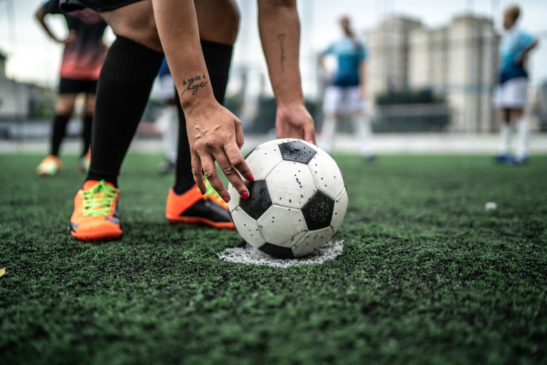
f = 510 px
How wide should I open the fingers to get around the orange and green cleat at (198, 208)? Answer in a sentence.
The orange and green cleat at (198, 208) is approximately 10.8 centimetres in width.
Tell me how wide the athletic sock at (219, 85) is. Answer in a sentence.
The breadth of the athletic sock at (219, 85) is about 10.6 centimetres.
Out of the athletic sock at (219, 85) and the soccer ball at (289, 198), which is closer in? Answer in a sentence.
Looking at the athletic sock at (219, 85) and the soccer ball at (289, 198), what sits nearer the lens is the soccer ball.
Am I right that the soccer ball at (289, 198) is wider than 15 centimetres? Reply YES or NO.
YES
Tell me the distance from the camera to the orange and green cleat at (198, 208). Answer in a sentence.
The z-distance from the camera to the orange and green cleat at (198, 208) is 121.6 centimetres.
